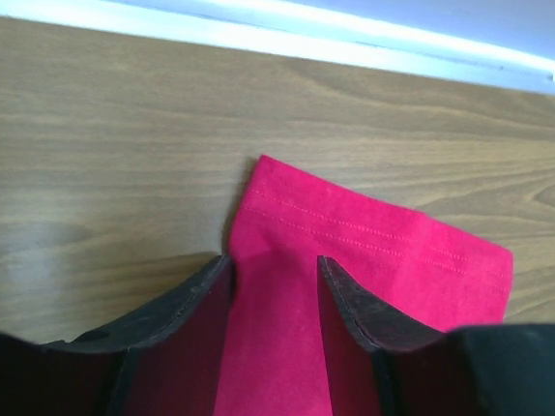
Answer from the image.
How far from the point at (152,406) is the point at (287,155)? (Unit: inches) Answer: 4.7
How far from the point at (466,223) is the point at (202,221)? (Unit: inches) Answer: 5.8
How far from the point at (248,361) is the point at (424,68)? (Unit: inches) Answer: 6.6
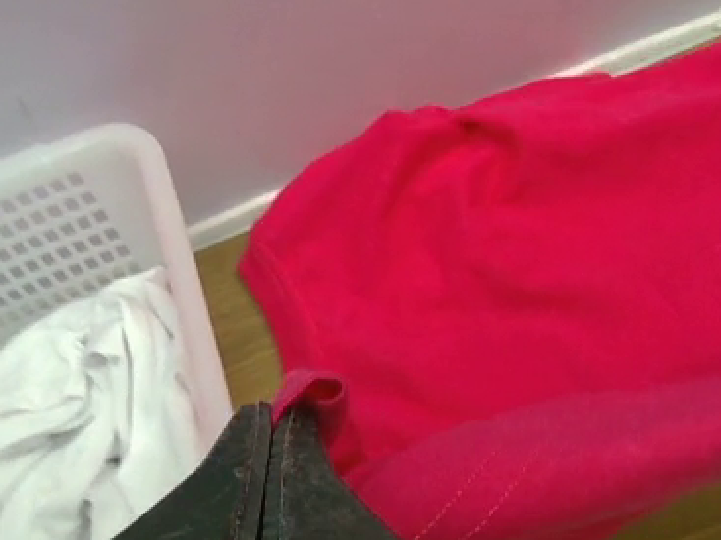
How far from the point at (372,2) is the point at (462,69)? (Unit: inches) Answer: 3.3
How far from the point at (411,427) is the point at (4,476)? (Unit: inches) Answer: 8.7
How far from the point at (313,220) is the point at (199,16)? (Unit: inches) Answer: 5.3
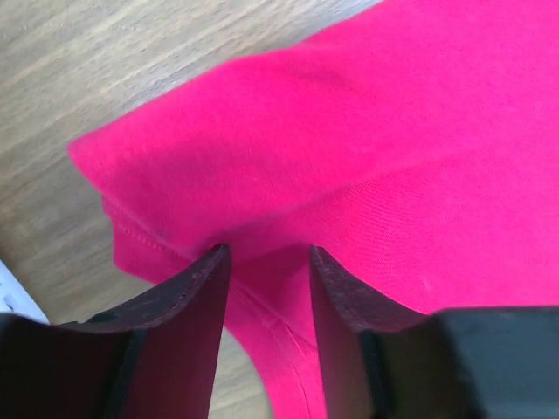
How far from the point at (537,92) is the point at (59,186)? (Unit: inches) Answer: 8.1
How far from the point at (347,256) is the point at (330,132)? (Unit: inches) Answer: 2.2
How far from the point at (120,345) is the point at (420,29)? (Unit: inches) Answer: 5.7
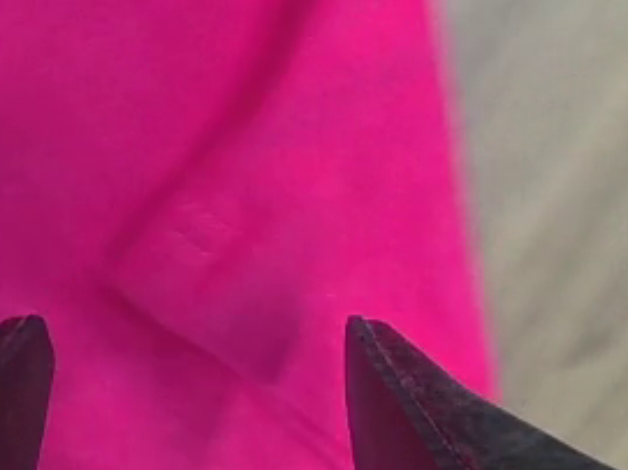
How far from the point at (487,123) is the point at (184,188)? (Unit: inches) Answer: 2.2
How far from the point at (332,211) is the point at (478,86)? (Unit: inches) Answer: 1.3
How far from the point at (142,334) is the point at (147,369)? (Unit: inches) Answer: 0.3
